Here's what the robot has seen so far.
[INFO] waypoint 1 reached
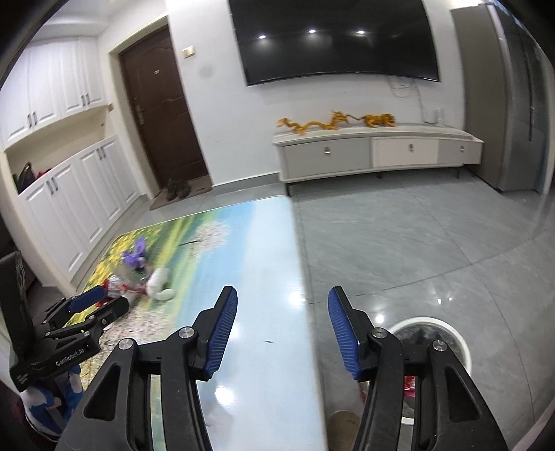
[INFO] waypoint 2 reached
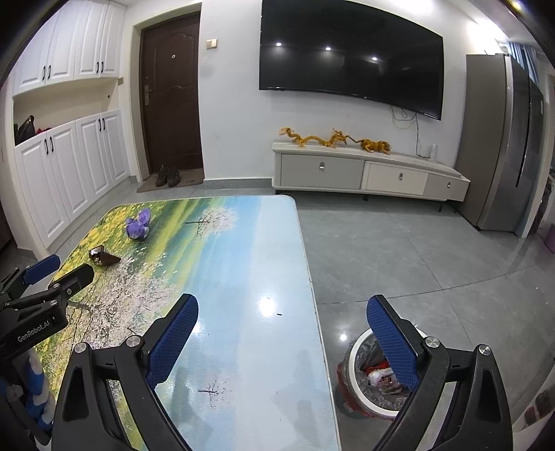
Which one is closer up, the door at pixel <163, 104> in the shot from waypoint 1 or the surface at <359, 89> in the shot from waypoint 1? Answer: surface at <359, 89> in the shot from waypoint 1
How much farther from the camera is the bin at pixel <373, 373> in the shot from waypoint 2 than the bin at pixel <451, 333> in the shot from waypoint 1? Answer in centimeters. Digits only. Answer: 9.2
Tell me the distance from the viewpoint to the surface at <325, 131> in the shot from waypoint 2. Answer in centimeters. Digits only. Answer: 150.1
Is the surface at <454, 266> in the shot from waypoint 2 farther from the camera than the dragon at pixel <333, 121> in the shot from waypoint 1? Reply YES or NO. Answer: NO
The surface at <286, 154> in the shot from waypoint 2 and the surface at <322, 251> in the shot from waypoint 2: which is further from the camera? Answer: surface at <286, 154> in the shot from waypoint 2
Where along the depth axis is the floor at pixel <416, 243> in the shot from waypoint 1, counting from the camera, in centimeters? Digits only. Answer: 91.9
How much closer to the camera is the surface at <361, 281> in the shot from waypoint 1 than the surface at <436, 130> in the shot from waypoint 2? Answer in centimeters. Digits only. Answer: 59.0
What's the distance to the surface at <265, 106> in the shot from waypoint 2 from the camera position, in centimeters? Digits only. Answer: 138.8
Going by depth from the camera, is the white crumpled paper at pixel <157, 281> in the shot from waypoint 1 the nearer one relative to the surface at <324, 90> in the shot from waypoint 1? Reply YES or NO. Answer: YES
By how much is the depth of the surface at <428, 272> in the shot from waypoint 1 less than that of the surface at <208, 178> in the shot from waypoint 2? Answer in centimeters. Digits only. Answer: 96.4
